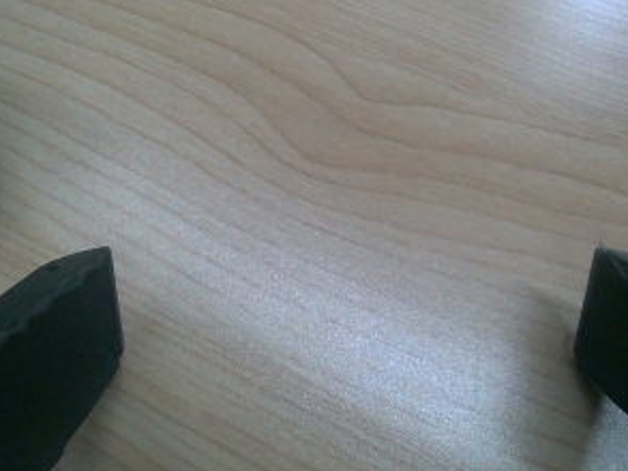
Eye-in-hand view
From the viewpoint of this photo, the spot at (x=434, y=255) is 10.7 centimeters away.
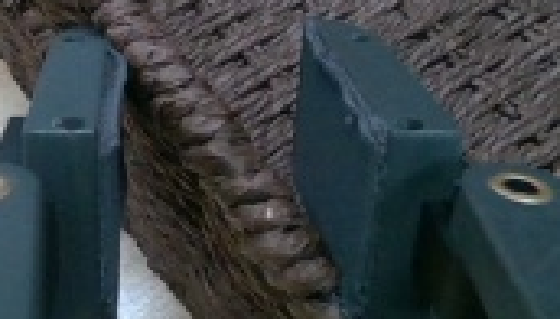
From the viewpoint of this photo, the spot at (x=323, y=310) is 9.3 centimeters away.
